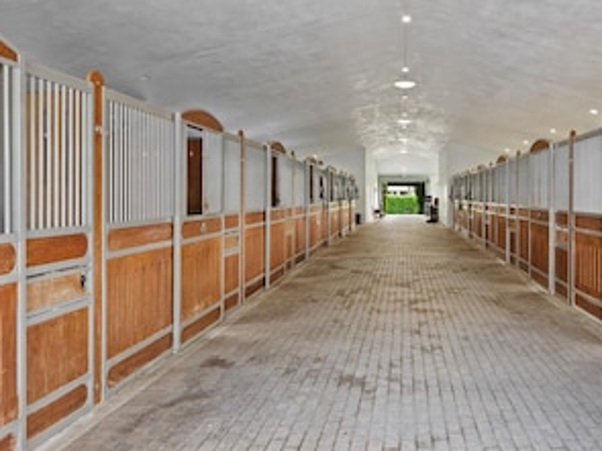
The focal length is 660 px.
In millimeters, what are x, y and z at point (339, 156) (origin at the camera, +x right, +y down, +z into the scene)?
(1930, -3288, 30870)

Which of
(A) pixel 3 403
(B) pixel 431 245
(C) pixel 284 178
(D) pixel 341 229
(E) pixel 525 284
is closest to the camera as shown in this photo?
(A) pixel 3 403

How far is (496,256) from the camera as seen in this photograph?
42.1 feet

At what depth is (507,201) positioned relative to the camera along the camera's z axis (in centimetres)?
1178

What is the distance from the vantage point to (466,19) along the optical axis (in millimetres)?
9488

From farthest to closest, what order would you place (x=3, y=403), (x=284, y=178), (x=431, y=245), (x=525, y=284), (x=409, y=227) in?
1. (x=409, y=227)
2. (x=431, y=245)
3. (x=284, y=178)
4. (x=525, y=284)
5. (x=3, y=403)

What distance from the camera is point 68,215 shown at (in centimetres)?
385

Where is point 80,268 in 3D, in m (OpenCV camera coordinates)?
(-1.22, 0.24, 3.94)

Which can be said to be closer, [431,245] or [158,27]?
[158,27]

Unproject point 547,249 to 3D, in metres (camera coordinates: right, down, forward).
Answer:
(3.20, 0.32, 8.12)

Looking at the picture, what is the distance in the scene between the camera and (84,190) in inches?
158

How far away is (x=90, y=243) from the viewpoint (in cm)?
405

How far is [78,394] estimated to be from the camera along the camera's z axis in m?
3.90

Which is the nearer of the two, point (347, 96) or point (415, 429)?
point (415, 429)

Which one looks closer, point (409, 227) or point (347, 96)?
point (347, 96)

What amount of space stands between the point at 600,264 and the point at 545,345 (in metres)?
1.24

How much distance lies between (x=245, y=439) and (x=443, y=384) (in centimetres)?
147

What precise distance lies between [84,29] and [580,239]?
6.93 m

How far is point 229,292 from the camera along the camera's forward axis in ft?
23.4

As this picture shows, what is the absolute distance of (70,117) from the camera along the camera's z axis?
388 cm

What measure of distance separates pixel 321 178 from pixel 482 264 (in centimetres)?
536

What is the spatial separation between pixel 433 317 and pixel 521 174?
4791 millimetres

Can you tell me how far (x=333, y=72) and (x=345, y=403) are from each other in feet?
34.3
